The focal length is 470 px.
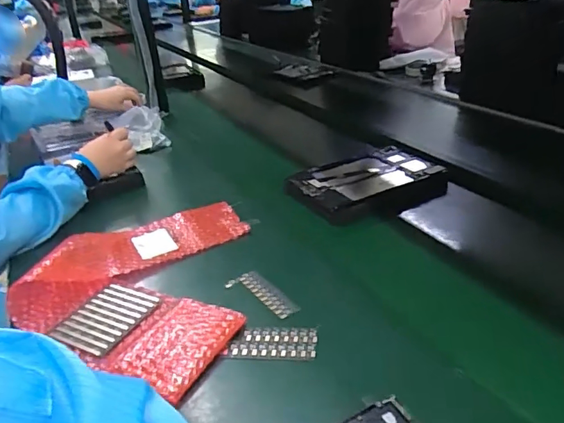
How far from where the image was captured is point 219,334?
48.8cm

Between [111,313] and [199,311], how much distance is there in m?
0.107

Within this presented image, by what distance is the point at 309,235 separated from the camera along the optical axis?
2.191 feet

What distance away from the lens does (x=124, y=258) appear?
646 mm

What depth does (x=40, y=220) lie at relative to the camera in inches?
27.71

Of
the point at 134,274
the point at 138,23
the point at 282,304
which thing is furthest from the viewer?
the point at 138,23

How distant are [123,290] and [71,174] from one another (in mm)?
270

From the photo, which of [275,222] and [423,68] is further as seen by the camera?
[423,68]

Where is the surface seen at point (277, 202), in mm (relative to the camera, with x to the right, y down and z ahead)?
(-7, -14, 742)

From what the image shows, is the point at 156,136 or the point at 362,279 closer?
the point at 362,279

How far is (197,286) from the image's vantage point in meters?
0.577

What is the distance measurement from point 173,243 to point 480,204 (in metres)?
0.468

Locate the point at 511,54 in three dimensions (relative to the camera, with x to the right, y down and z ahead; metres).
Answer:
(0.539, -0.370, 1.082)

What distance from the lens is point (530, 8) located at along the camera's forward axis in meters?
1.041

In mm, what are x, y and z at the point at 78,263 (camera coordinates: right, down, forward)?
(-260, 66, 608)

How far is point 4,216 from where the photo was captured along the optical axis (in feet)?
2.204

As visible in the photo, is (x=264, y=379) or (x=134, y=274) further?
(x=134, y=274)

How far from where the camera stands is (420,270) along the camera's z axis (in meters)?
0.558

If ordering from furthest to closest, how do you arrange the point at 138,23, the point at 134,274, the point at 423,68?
the point at 423,68 > the point at 138,23 > the point at 134,274

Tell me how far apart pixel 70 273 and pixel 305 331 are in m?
0.300

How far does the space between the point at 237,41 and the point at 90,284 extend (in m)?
1.963

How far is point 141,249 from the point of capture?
672 mm

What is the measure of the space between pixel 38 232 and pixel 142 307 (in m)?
0.253
